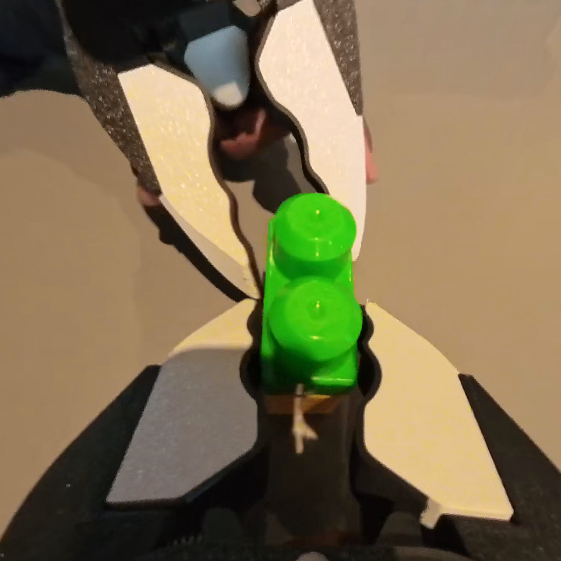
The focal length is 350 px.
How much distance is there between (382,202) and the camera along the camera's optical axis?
0.216 metres

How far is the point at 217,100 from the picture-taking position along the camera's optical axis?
0.165m

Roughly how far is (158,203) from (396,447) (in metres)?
0.182

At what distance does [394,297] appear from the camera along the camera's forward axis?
185 mm

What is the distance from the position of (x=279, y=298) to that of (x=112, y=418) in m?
0.050

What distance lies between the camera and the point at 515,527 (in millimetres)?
52

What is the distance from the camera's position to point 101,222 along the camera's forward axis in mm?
210

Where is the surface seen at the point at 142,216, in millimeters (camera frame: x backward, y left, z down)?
(-212, 76, -34)

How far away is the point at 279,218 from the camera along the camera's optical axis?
116mm

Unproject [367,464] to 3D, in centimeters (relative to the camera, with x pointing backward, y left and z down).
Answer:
(-6.5, -1.8, 3.7)

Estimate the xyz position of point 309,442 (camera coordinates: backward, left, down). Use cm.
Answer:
(-15.0, -1.4, 7.4)

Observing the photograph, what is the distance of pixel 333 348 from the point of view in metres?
0.093

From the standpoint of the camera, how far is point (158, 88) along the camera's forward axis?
0.139 m

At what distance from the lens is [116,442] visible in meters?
0.071

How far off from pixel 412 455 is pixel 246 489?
35 millimetres
